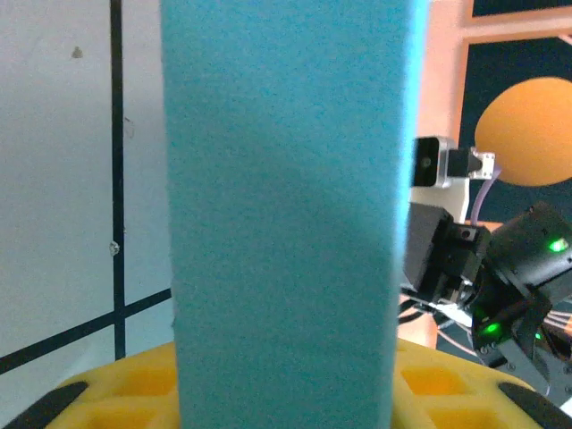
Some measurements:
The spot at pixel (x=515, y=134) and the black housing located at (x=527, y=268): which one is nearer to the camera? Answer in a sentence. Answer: Between the spot at pixel (x=515, y=134) and the black housing located at (x=527, y=268), the one closer to the camera is the black housing located at (x=527, y=268).
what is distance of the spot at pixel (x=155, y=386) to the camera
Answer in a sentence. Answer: The spot at pixel (x=155, y=386) sits 0.072 m from the camera.
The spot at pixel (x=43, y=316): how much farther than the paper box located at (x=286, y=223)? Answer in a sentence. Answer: With the paper box located at (x=286, y=223) set to zero depth, the spot at pixel (x=43, y=316) sits at 0.039 m.
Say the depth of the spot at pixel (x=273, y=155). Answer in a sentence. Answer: The spot at pixel (x=273, y=155) sits 0.045 m from the camera.
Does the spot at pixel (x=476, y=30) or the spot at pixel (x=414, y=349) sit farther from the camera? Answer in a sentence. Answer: Of the pair the spot at pixel (x=476, y=30) and the spot at pixel (x=414, y=349), the one farther out is the spot at pixel (x=476, y=30).
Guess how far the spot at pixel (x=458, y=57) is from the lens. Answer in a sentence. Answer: Along the camera's viewing axis, the spot at pixel (x=458, y=57) is 0.616 m out.
